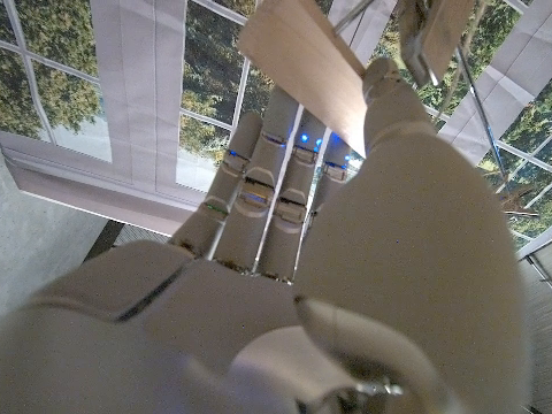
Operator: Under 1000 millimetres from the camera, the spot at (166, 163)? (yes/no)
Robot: Yes.
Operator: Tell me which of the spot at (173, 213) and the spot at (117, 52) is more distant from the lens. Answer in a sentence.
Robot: Of the two, the spot at (173, 213) and the spot at (117, 52), the farther is the spot at (173, 213).
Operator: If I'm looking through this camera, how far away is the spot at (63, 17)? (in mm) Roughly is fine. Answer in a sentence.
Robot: Measured from the camera, the spot at (63, 17) is 509 millimetres away.
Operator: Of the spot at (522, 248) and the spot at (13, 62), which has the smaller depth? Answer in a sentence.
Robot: Out of the spot at (522, 248) and the spot at (13, 62), closest to the camera is the spot at (13, 62).
